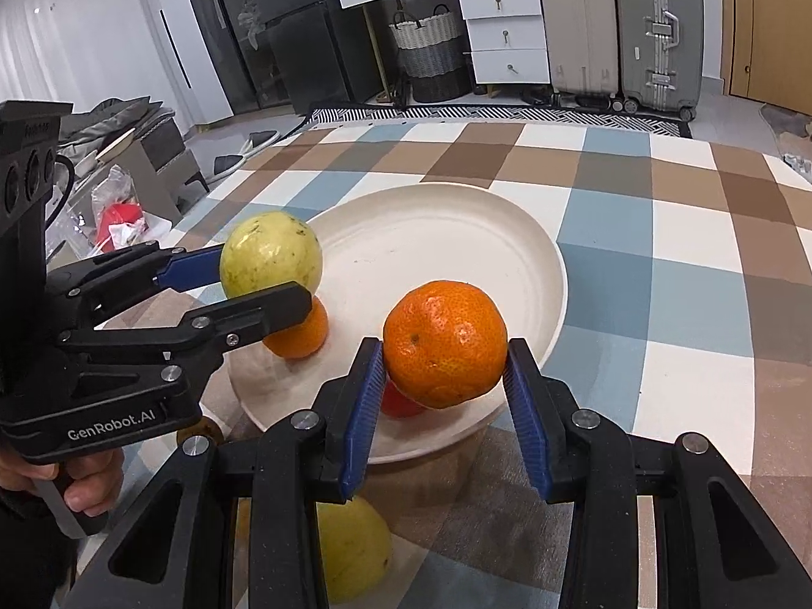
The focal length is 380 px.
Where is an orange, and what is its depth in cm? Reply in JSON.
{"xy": [444, 337], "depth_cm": 10.9}
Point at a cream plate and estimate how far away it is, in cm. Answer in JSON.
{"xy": [389, 241], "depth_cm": 28.6}
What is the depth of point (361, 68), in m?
1.977
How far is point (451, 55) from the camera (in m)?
1.772
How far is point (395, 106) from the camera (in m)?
1.961
